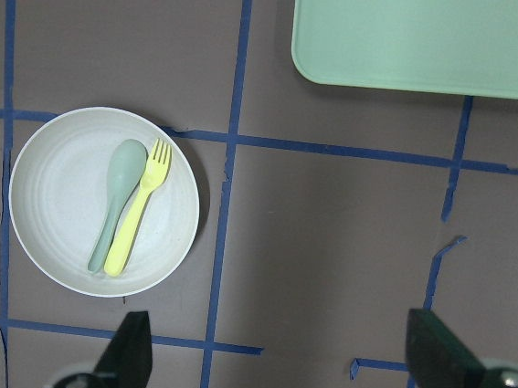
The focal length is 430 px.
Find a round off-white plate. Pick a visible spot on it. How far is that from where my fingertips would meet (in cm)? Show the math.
Where the fingertips would meet: pixel (277, 321), depth ≈ 15.9 cm
Round off-white plate: pixel (58, 195), depth ≈ 46.3 cm
Forward = object depth − fingertip depth = 46.3 − 15.9 = 30.4 cm
Right of the fingertips ≈ -21.6 cm
Down from the fingertips ≈ -6.2 cm
Distance = √(forward² + right² + down²) = √(30.4² + (-21.6)² + (-6.2)²) = 37.8 cm
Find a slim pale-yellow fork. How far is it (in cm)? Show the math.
Pixel: (159, 160)
Edge pixels: (111, 275), (167, 143)
Size in the image = √((167 − 111)² + (275 − 143)²) = 143 px
Physical size ≈ 15.5 cm
Depth = focal length × physical size / size in the image = 430 × 15.5 / 143 = 46.6 cm
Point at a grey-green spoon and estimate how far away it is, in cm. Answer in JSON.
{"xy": [126, 168], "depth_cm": 44.5}
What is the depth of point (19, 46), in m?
0.44
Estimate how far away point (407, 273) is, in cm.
47.3
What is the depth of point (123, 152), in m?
0.45
